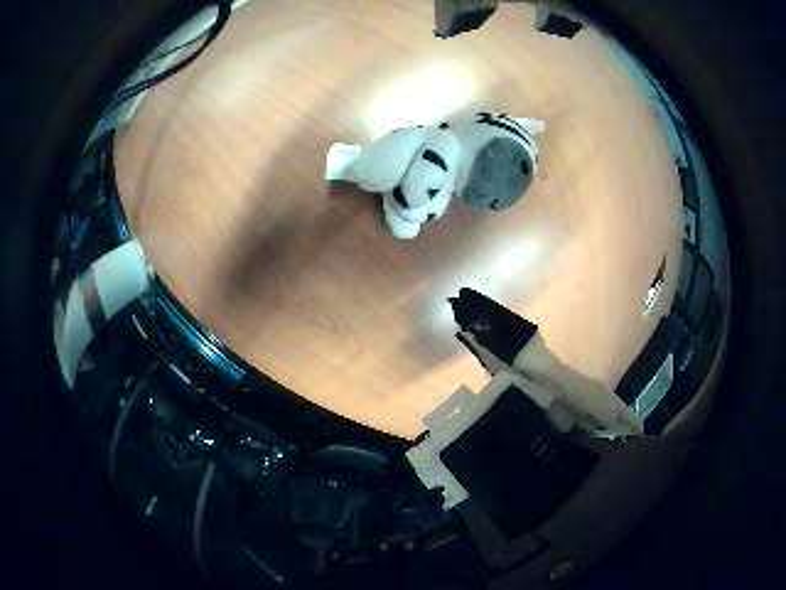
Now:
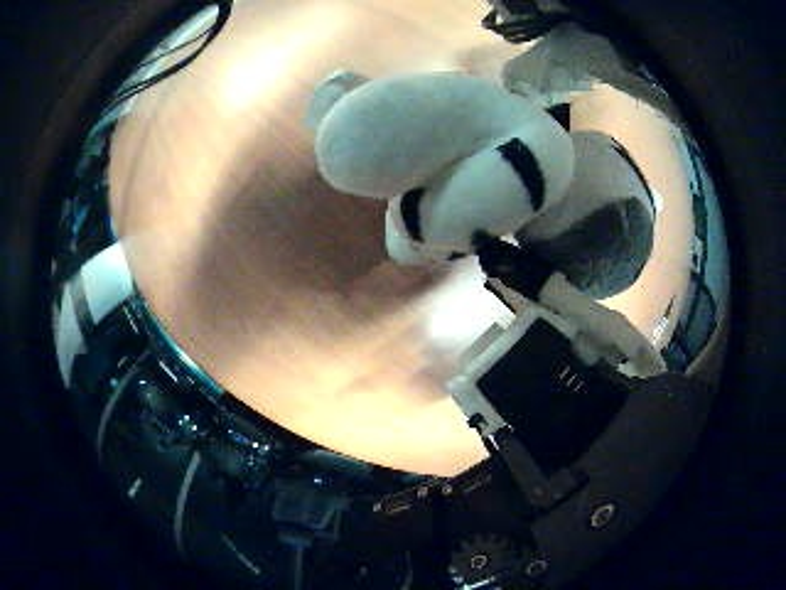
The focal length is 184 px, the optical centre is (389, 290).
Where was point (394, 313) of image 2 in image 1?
[395, 288]
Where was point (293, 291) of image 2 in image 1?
[310, 271]
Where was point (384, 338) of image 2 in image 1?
[386, 308]
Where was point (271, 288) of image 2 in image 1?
[291, 270]
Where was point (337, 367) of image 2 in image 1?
[346, 340]
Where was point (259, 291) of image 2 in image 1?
[280, 273]
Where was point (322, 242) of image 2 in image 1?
[335, 229]
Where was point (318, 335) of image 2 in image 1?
[330, 309]
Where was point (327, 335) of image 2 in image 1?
[338, 309]
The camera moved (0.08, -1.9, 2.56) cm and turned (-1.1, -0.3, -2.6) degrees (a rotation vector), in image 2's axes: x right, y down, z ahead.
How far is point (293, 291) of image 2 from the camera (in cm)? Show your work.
In image 1: (310, 271)
Lens distortion: small
With the camera's turn undone = (310, 271) rotated by (1.1, 0.3, 2.6) degrees = (312, 264)
Shift in y = 264 - 291 = -27 px
Pixels from centre = 264 - 290 = -26 px
Depth = (focal length · move down - pixels from centre · move ahead) / shift = (184 · (-1.9) - (-26) · 2.56) / (-27) = (-349.6 - (-66.56)) / (-27) = -283.04 / (-27) = 10.5 cm
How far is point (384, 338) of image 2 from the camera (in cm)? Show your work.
In image 1: (386, 308)
Lens distortion: small
With the camera's turn undone = (386, 308) rotated by (1.1, 0.3, 2.6) degrees = (386, 304)
Shift in y = 304 - 338 = -34 px
Pixels from centre = 304 - 290 = 14 px
Depth = (focal length · move down - pixels from centre · move ahead) / shift = (184 · (-1.9) - 14 · 2.56) / (-34) = (-349.6 - 35.84) / (-34) = -385.44 / (-34) = 11.3 cm
